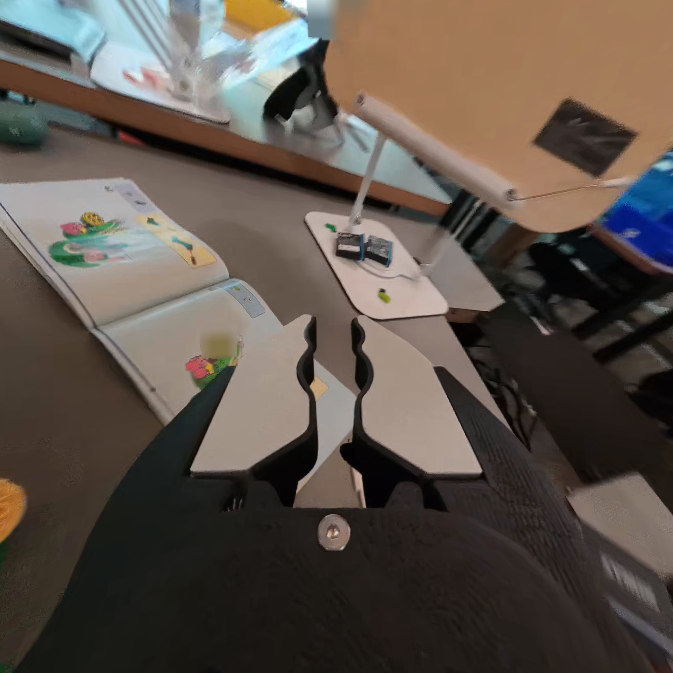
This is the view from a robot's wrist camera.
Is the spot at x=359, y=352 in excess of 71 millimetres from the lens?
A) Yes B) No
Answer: A
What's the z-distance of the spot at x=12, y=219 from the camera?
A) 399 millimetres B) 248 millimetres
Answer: B
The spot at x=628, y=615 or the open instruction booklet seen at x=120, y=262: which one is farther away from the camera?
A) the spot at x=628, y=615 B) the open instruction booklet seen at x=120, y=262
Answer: B
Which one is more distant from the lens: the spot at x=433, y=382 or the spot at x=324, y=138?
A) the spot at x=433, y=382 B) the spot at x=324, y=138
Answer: B
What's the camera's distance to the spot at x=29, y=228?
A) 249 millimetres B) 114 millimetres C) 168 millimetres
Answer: A
